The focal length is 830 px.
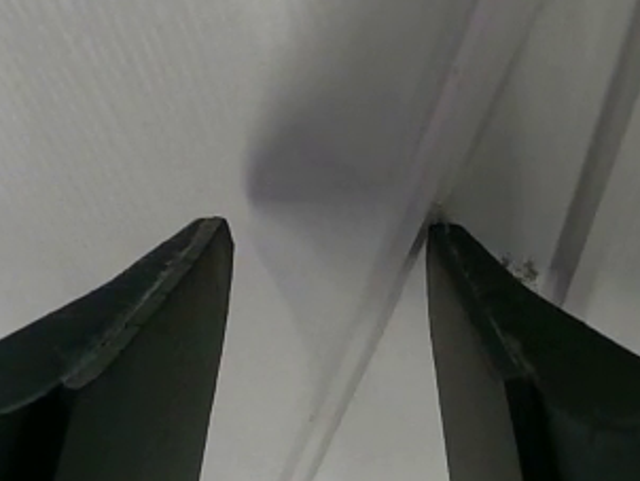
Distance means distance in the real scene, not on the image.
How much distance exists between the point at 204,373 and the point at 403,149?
0.05 meters

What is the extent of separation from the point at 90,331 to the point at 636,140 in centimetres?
8.4

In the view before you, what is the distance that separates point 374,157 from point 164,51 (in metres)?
0.04

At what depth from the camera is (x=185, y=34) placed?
0.464 feet

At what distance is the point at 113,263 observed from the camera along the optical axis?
18.7 centimetres

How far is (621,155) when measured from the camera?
12.8cm

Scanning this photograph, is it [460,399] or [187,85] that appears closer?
[460,399]

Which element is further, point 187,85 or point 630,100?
point 187,85

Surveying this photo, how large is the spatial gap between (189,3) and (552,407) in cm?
9.7

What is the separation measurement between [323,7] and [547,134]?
0.135 feet

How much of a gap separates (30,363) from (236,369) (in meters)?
0.11

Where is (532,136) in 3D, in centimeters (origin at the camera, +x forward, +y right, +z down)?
(13.1, 3.4, -1.7)

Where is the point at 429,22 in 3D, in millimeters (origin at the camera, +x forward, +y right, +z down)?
(125, 17, -34)

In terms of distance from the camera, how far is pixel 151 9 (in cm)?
14.0

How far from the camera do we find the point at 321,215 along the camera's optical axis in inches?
6.19

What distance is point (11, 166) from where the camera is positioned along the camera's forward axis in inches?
7.02

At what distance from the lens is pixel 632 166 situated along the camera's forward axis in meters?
0.13

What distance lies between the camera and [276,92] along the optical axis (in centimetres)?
14.3

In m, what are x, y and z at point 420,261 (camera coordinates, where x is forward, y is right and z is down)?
(0.156, 0.019, 0.004)

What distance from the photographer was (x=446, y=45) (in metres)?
0.13
